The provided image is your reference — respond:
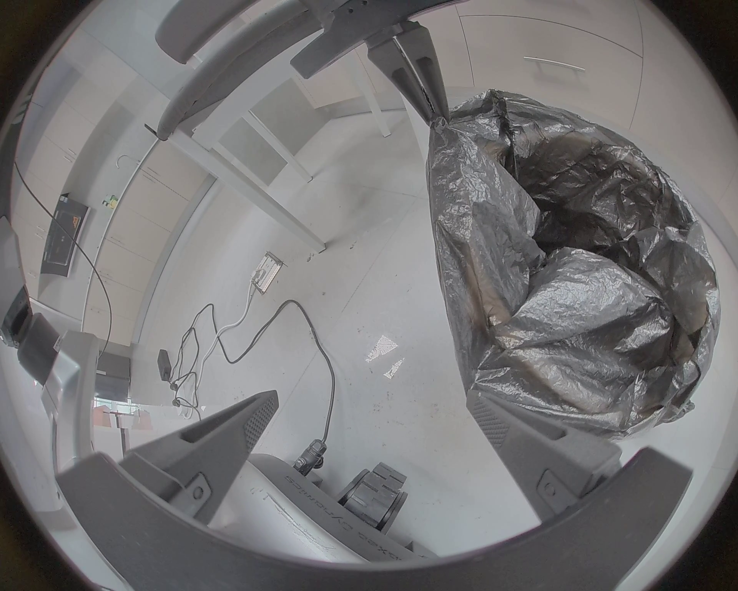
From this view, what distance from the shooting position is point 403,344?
13.92 inches

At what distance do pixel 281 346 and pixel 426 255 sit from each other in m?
0.41

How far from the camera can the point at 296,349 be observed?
0.45m

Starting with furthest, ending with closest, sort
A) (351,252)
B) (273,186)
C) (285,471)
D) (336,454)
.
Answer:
(273,186), (351,252), (336,454), (285,471)

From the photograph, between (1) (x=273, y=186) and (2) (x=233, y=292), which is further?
(1) (x=273, y=186)

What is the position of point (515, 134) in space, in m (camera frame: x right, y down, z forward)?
(0.120, -0.131, 0.110)

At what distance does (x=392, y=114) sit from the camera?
0.65 meters

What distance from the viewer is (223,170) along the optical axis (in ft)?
0.85

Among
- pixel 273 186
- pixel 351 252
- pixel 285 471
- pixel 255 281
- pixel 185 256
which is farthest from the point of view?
pixel 185 256

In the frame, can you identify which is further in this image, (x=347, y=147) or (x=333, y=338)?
(x=347, y=147)

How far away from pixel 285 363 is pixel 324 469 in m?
0.26

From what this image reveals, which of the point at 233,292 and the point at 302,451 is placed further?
the point at 233,292

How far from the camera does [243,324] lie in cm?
57.3

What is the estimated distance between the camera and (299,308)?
19.22 inches

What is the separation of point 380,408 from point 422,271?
0.890 ft

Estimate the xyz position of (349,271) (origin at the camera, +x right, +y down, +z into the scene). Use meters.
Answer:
(-0.043, -0.057, 0.459)

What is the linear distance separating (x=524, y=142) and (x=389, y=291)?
0.32m

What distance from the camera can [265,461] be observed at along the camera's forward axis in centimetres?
18.9

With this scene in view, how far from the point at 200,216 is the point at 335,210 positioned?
1.69 meters

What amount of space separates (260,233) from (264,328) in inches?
15.92

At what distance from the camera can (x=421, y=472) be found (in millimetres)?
266

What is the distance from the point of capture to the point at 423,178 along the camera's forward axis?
46.2cm

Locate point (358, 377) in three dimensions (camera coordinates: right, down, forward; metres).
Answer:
(-0.018, 0.157, 0.368)
